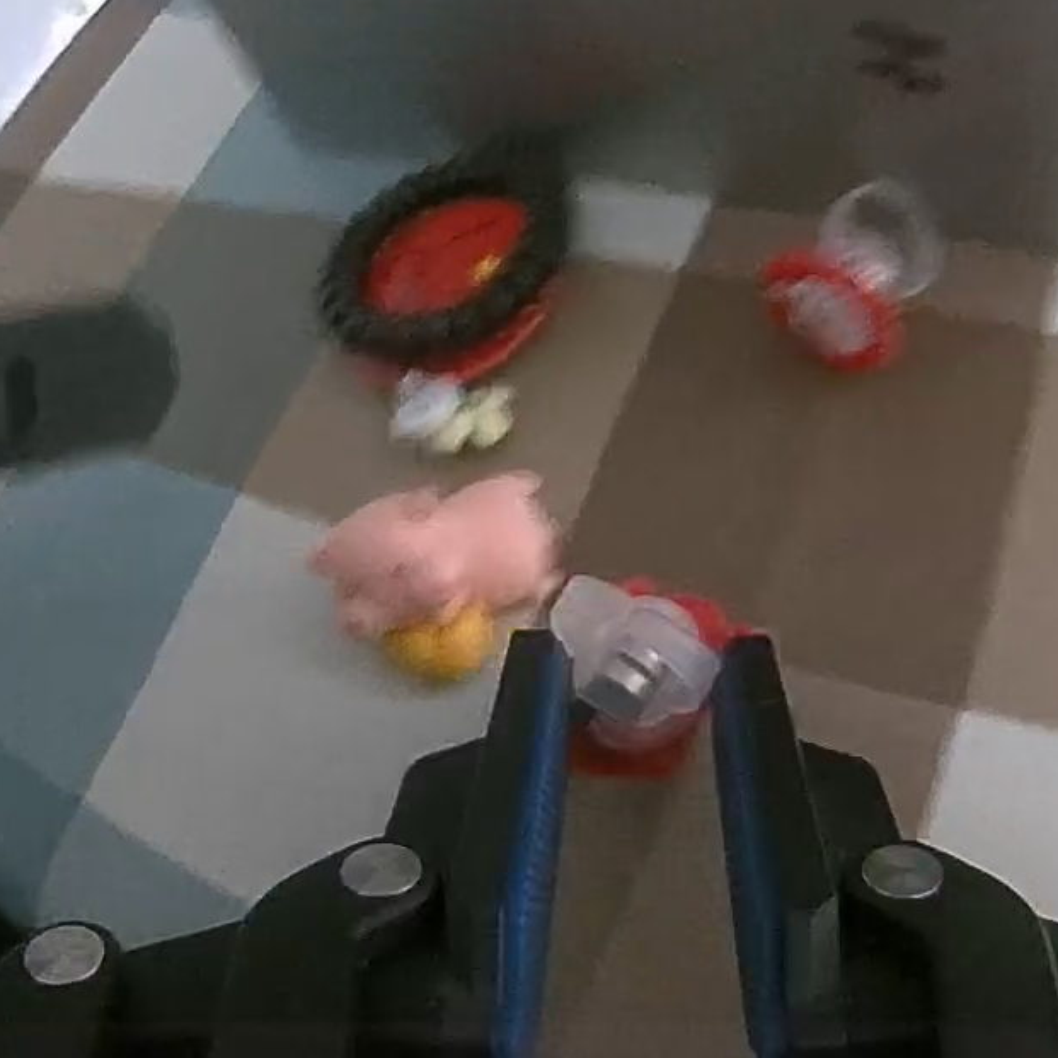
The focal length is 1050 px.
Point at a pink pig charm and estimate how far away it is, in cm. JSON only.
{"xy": [404, 559], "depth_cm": 14.0}
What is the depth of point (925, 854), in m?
0.076
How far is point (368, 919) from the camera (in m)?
0.068
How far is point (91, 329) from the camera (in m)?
0.109
